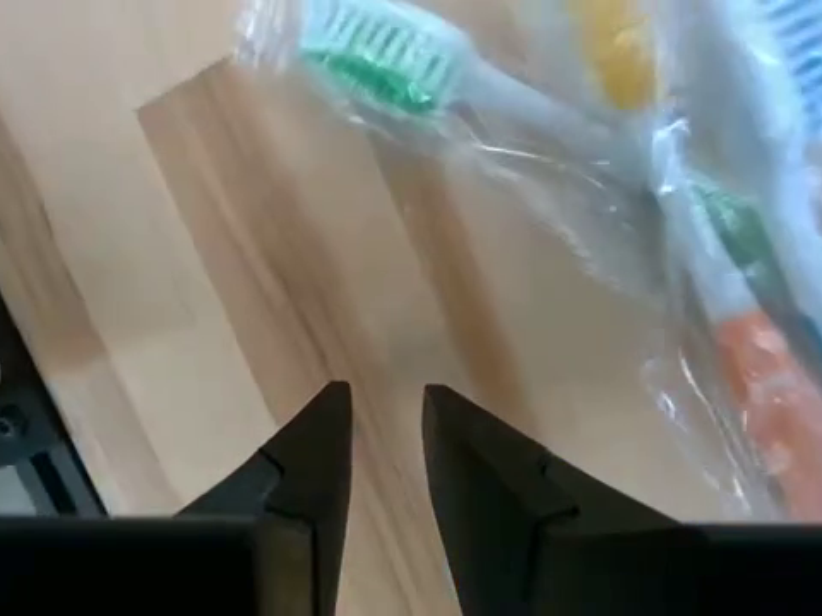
Q: Does the orange handle at (790,416) appear on the right-hand side relative to the gripper? Yes or no?
A: yes
